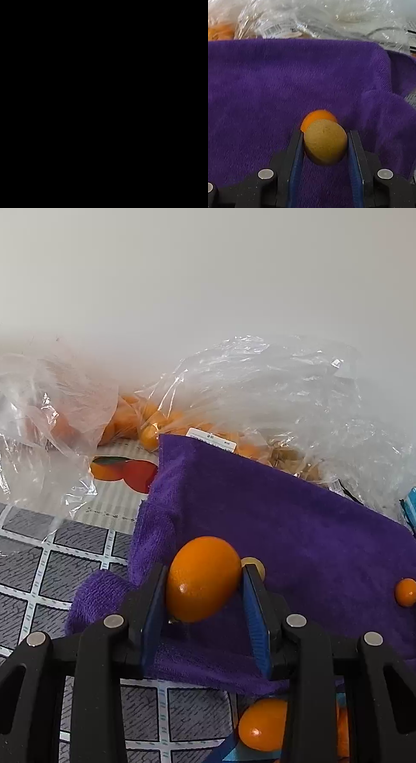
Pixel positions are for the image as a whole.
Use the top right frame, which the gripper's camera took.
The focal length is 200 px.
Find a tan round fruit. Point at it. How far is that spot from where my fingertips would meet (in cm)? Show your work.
Where the fingertips would meet: pixel (326, 140), depth ≈ 12.9 cm
Tan round fruit: pixel (325, 141), depth ≈ 10.1 cm
Ahead = object depth − fingertip depth = 10.1 − 12.9 = -2.8 cm
Right of the fingertips ≈ -0.1 cm
Down from the fingertips ≈ -0.7 cm
Distance = √(ahead² + right² + down²) = √((-2.8)² + (-0.1)² + (-0.7)²) = 2.9 cm
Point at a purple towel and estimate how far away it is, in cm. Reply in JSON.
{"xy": [256, 91], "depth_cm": 21.4}
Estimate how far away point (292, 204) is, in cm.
6.6
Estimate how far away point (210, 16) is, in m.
0.299
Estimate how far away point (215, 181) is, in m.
0.136
